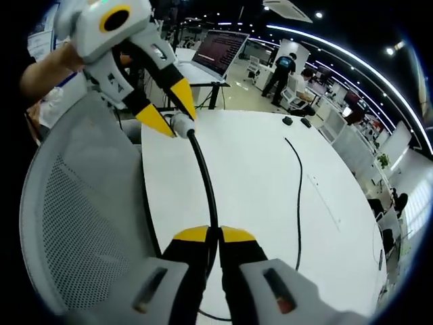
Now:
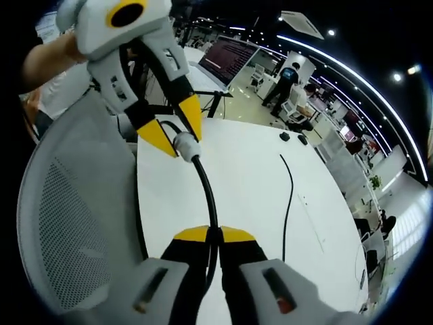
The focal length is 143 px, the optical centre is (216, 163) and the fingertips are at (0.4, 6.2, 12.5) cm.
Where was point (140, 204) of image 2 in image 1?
[149, 203]
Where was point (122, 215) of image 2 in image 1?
[132, 216]
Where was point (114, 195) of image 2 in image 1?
[122, 194]
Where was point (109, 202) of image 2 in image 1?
[117, 202]
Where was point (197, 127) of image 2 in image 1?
[190, 106]
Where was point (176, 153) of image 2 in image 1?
[174, 133]
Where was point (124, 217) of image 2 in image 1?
[134, 217]
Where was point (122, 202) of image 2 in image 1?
[131, 202]
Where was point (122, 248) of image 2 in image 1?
[134, 249]
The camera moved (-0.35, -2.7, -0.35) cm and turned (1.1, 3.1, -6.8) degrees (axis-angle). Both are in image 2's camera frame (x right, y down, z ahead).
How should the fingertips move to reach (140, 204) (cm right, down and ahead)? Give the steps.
Match in image 1: (149, 203)
Lens distortion: too large to triangulate
Depth by eye ≈ 29.3 cm
Right of the camera ≈ -17.8 cm
Down from the camera ≈ 9.4 cm
From the fingertips = (right, down, depth) - fingertips = (-17.8, 9.4, 29.3) - (0.4, 6.2, 12.5) = (-18.2, 3.2, 16.8) cm
Between the fingers? no
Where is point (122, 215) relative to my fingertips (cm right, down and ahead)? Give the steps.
Match in image 1: (132, 216)
Lens distortion: too large to triangulate
Depth by eye ≈ 25.0 cm
Right of the camera ≈ -20.7 cm
Down from the camera ≈ 11.4 cm
From the fingertips = (right, down, depth) - fingertips = (-20.7, 11.4, 25.0) - (0.4, 6.2, 12.5) = (-21.1, 5.2, 12.5) cm
Between the fingers? no
